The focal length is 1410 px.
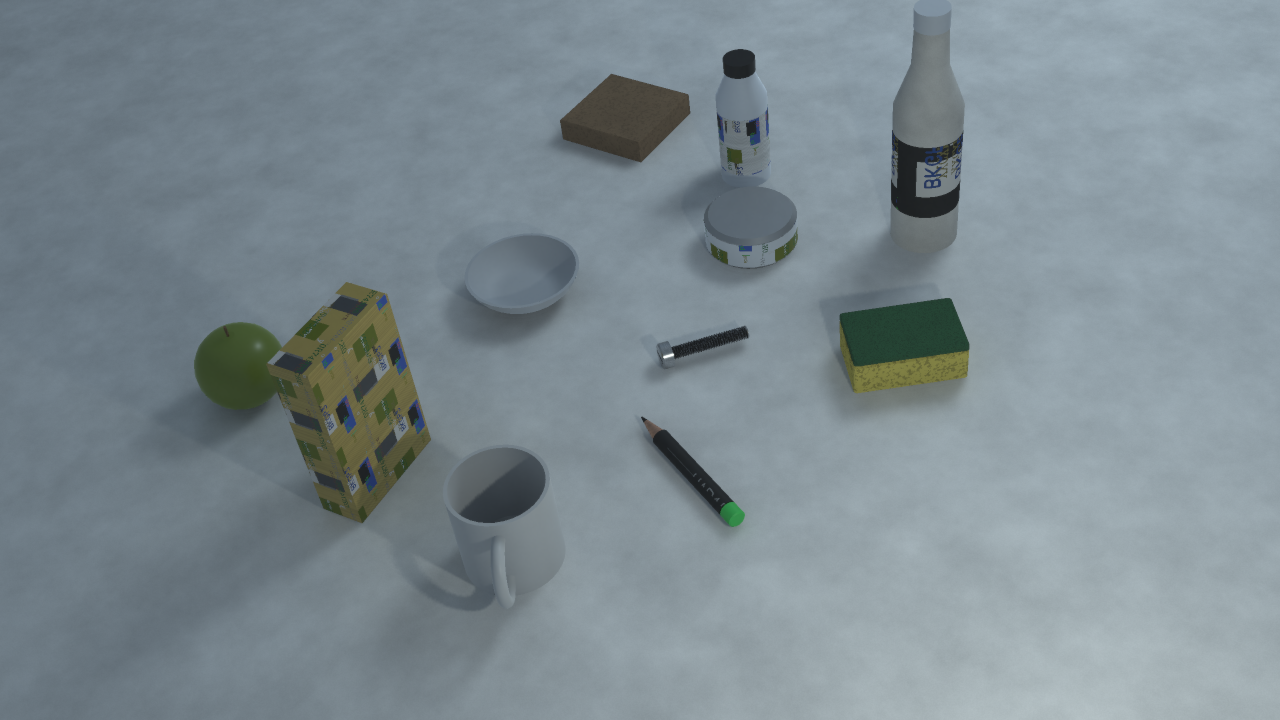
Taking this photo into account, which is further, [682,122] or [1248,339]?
[682,122]

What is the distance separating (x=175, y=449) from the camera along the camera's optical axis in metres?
1.190

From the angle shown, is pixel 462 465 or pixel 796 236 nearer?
pixel 462 465

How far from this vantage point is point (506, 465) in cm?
105.3

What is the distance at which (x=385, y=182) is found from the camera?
1440 millimetres

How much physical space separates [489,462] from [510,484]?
30 millimetres

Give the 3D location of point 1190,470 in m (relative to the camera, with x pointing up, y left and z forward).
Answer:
(-0.083, -0.413, 1.058)

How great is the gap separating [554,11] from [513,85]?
0.157m

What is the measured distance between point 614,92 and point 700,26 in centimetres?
18.6

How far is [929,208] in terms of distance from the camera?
48.67 inches

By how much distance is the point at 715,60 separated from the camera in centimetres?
154.1

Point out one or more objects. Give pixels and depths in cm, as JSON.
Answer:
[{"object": "marker", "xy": [695, 475], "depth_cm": 108.8}]

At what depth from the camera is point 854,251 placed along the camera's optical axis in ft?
4.210

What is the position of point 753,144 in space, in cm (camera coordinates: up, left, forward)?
(20.4, -10.7, 133.6)

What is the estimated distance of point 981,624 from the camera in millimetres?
979

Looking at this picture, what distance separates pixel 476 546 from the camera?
1006mm

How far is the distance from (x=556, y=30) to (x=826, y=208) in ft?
1.517

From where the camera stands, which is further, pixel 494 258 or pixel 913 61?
pixel 494 258
